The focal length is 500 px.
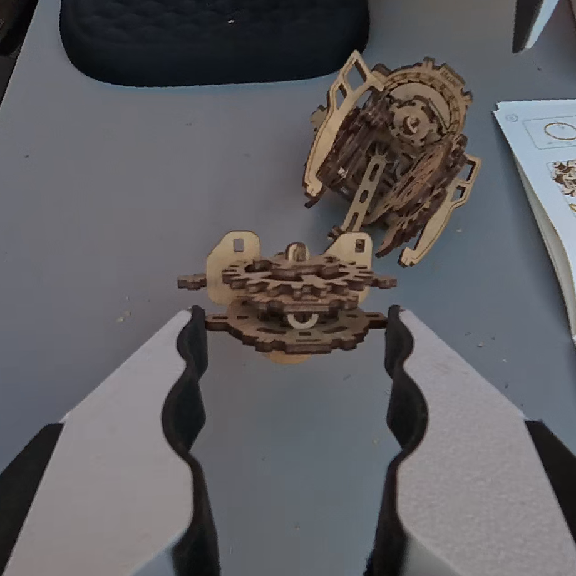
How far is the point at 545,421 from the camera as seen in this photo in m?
0.213

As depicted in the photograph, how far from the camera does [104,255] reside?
25.7cm

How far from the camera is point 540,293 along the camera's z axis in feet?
0.805

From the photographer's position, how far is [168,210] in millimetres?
272

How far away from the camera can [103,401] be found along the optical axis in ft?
0.315

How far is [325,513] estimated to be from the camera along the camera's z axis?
0.193 meters

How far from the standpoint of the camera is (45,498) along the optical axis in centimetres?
7.4
